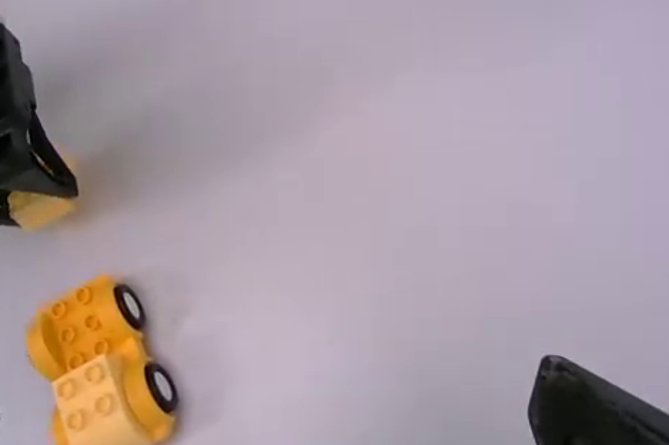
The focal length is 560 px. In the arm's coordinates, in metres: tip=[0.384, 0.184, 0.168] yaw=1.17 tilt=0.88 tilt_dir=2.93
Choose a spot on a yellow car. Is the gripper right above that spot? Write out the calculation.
Yellow car: pixel (117, 400)
Where the gripper would land: (356, 414)
Gap right in the picture ≈ -0.110 m
Gap up in the picture ≈ 0.006 m
Picture right, in the arm's axes = (cos(yaw), sin(yaw)) = (cos(1.17), sin(1.17)) = (0.390, 0.921)
Picture up, in the arm's axes = (-sin(yaw), cos(yaw)) = (-0.921, 0.390)
Move = gap right * picture right + gap up * picture up = -0.110 * (0.390, 0.921) + 0.006 * (-0.921, 0.390) = (-0.048, -0.099) m
Target = tip + move = (0.384, 0.184) + (-0.048, -0.099) = (0.336, 0.085) m
Length of the move = sqrt((-0.048)^2 + (-0.099)^2) = 0.110 m
Lined up (within 0.02 m)? 0.110 >= 0.02, so no
